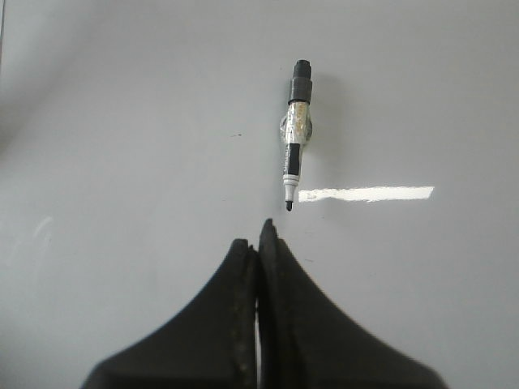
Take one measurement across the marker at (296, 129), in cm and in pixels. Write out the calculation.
Actual size ≈ 11.7 cm
Opposite edges: (296, 61), (296, 189)
Size in the image = 189 - 61 = 128 px
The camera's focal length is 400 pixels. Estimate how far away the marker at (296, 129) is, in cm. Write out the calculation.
Distance = focal length · actual size / size in the image = 400 · 11.7 / 128 = 36.6 cm
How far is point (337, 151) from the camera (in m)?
0.367
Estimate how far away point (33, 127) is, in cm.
37.3
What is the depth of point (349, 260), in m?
0.356
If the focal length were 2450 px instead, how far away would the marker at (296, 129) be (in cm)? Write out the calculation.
Distance = focal length · actual size / size in the image = 2450 · 11.7 / 128 = 223.9 cm
